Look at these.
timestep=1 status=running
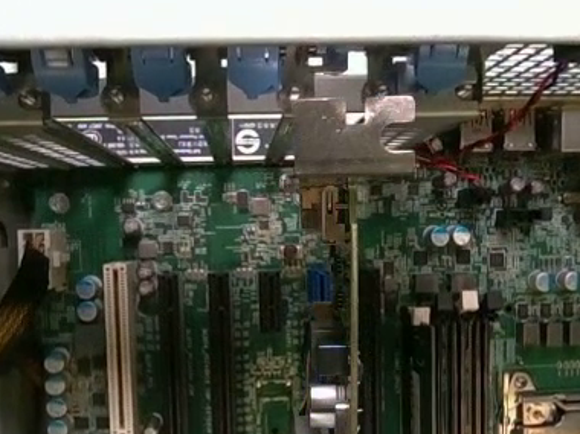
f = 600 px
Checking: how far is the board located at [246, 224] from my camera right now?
Roughly 25.0 centimeters from the viewpoint.
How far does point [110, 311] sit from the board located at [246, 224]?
Close to 6.5 centimeters.
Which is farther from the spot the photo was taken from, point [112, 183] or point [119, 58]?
Point [112, 183], I'd say.
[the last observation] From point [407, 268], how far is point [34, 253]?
I'd say 14.7 centimeters.
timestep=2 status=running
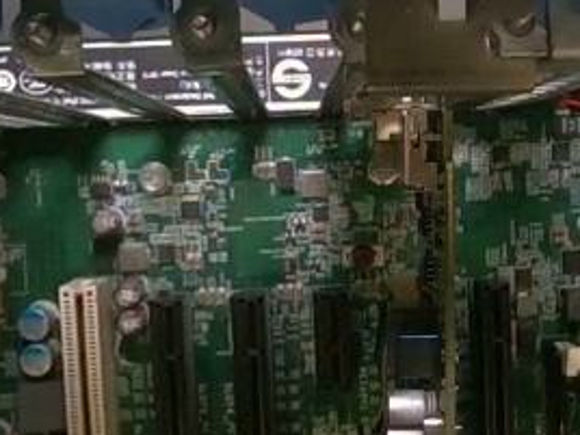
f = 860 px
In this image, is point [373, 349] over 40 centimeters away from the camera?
no
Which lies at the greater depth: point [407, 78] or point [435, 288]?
It's point [435, 288].
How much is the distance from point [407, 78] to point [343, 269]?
It's about 11.1 centimeters.
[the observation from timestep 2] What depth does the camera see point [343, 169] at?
About 21.9 centimeters from the camera.
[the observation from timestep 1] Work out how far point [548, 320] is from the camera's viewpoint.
The depth is 25.9 centimeters.
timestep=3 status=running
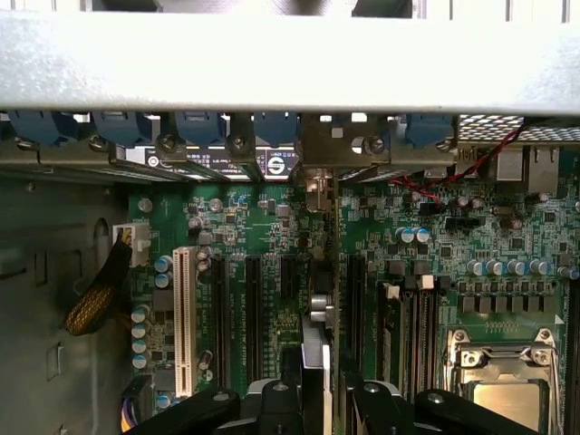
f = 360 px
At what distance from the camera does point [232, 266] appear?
Estimated at 21.5 centimeters.
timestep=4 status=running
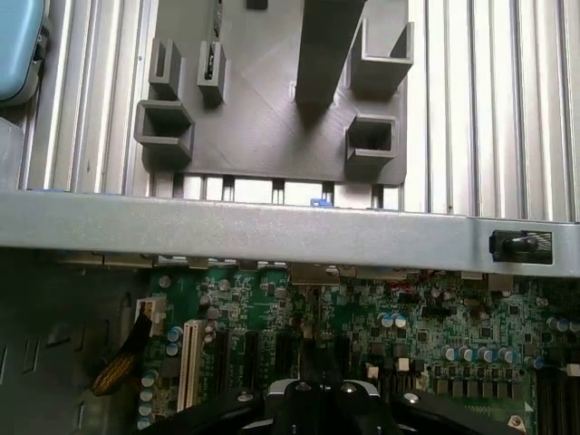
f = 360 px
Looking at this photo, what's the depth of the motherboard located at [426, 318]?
25.0 centimeters, roughly.
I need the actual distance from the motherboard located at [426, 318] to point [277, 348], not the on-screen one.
approx 10.6 centimeters
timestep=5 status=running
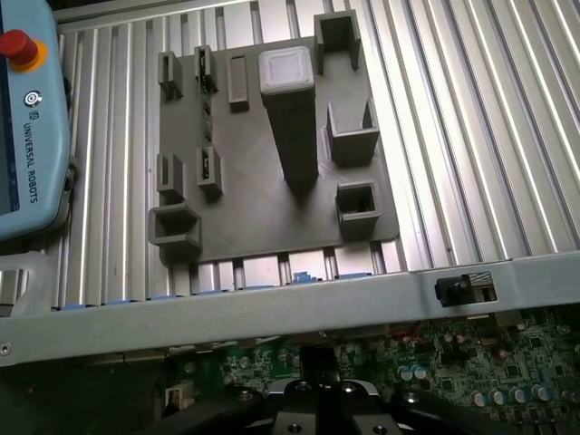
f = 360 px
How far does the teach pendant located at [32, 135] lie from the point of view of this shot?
Roughly 31.8 centimeters.
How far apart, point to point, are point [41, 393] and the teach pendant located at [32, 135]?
My estimate is 26.0 centimeters.
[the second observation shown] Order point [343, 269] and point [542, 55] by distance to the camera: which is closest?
That's point [542, 55].
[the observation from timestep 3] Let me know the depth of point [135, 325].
That's 20.9 centimeters.
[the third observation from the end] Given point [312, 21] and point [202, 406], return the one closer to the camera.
That would be point [312, 21].
